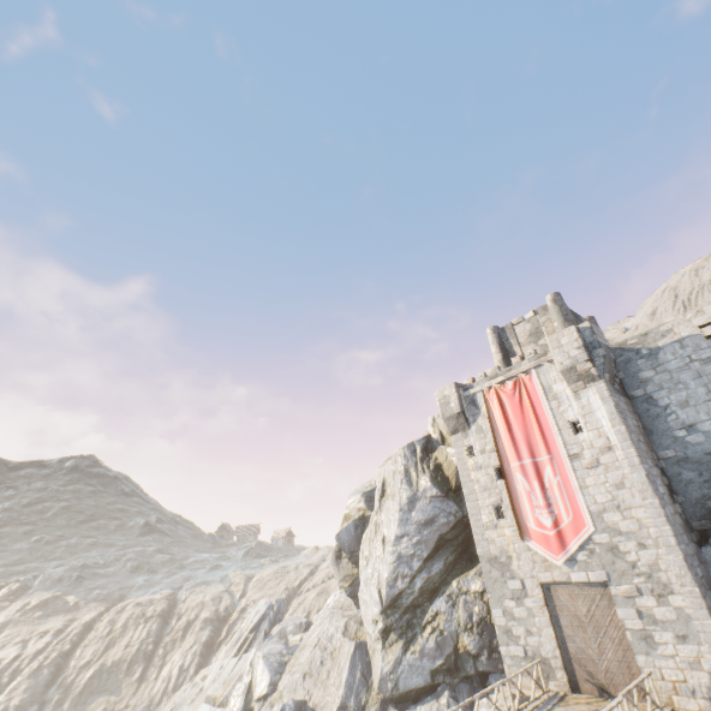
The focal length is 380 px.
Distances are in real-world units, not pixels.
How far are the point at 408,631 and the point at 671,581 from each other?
14393mm

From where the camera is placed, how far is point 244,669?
32177mm

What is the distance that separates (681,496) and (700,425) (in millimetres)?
3255

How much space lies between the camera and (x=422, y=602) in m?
23.0

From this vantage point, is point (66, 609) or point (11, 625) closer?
point (11, 625)

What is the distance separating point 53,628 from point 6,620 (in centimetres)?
764

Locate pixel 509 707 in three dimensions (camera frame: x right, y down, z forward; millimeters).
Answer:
(7431, 16899, 18750)

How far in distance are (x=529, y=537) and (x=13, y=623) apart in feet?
222

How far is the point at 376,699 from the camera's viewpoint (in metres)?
23.8

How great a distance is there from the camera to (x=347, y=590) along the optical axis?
31667 mm

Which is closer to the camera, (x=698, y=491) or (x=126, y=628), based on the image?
(x=698, y=491)

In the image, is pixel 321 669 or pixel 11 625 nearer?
pixel 321 669

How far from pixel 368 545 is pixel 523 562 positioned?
12904 mm

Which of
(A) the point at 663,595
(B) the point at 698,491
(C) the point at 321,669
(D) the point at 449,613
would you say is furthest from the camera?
(C) the point at 321,669

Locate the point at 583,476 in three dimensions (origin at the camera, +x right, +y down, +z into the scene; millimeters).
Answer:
(10382, 5498, 17436)

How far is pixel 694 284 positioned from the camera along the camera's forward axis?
71.7 m

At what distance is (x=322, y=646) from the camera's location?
1158 inches

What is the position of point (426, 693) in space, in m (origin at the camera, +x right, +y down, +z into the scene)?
(4.07, 19.07, 22.13)

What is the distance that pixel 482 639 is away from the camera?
68.0ft

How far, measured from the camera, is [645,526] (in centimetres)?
1535

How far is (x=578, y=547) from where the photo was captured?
17044 mm

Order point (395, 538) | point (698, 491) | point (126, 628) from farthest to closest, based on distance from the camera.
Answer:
point (126, 628) → point (395, 538) → point (698, 491)

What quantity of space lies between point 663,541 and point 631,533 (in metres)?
1.08
